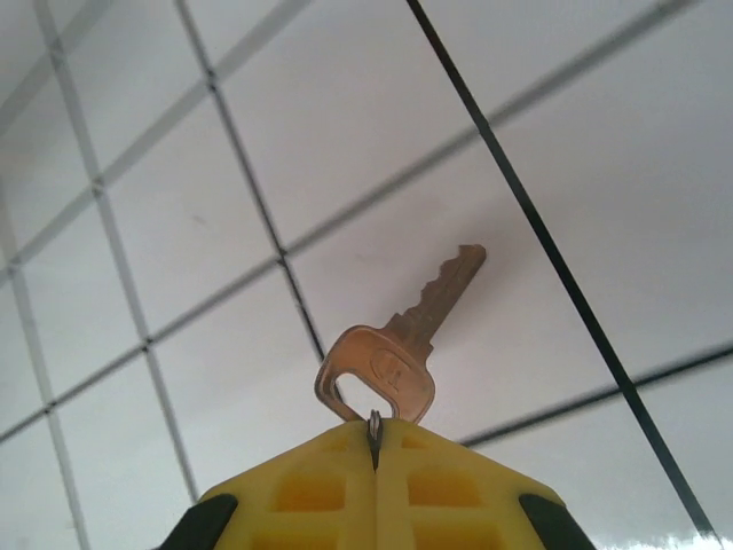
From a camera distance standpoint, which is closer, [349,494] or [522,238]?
[349,494]

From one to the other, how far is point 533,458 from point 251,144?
176 mm

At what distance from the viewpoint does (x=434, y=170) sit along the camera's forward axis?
17.1 centimetres

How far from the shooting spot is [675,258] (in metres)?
0.137

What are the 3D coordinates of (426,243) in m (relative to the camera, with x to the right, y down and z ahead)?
(0.023, -0.014, 0.172)

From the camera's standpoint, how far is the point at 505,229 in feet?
0.522

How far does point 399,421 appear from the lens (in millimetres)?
89

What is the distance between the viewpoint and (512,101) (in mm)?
159

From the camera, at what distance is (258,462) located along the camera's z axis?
0.205 metres

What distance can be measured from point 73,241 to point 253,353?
15.2cm

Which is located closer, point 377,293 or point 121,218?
point 377,293

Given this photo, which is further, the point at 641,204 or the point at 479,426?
the point at 479,426

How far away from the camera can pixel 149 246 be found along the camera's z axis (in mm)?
241

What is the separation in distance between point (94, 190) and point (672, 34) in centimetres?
28.5

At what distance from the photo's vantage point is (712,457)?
0.131 metres

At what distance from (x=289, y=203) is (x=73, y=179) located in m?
0.163

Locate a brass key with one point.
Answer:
[401,364]

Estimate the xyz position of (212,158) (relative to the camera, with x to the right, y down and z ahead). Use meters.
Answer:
(-0.076, -0.060, 0.222)
